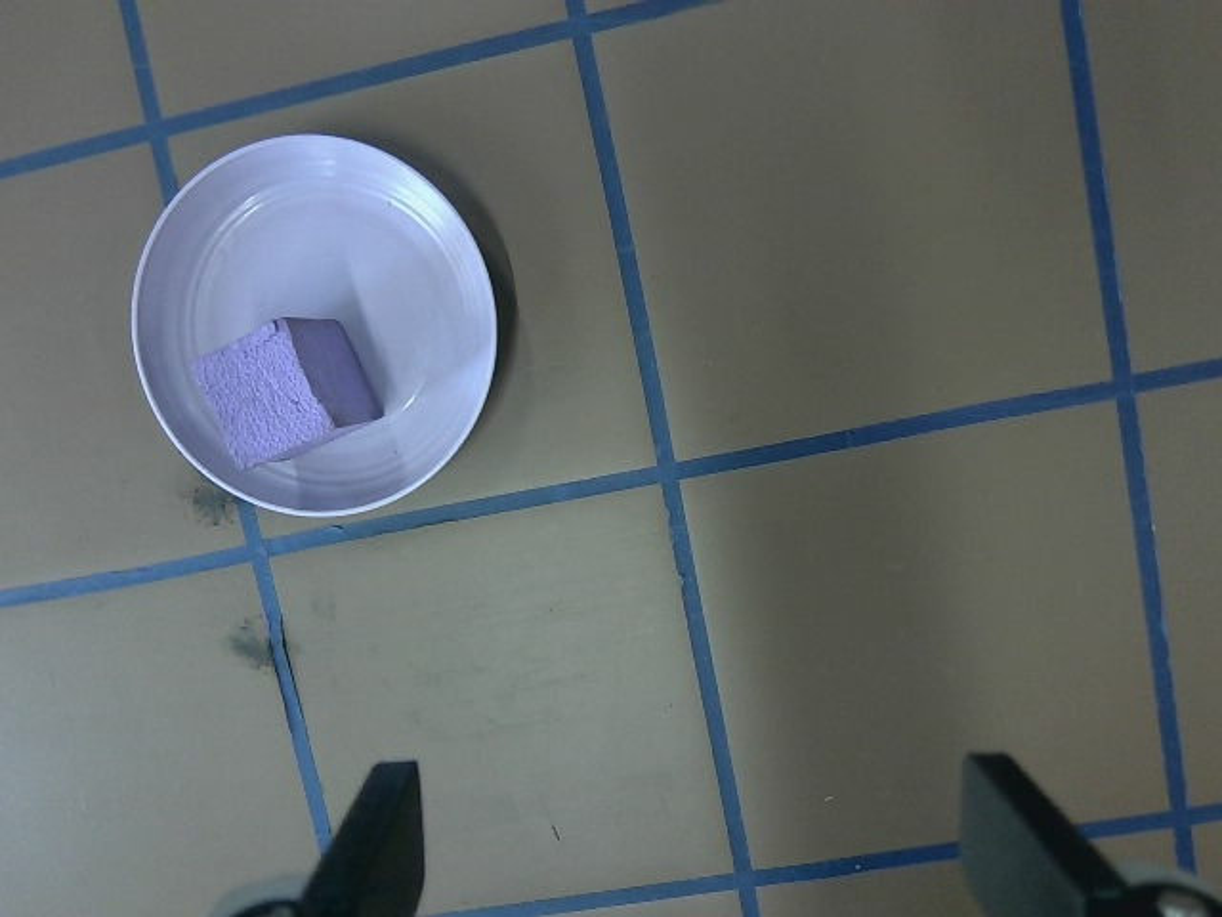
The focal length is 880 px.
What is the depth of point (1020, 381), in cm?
46.1
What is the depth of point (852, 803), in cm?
49.3
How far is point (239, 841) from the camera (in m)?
0.528
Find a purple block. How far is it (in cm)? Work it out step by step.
Pixel: (287, 386)
Edge pixels: (218, 419), (354, 356)
Size in pixels = sqrt((354 - 218)^2 + (419 - 356)^2) = 150 px
Real size: about 7.6 cm
Distance from the camera = focal length * real size / size in pixels = 880 * 7.6 / 150 = 44.6 cm
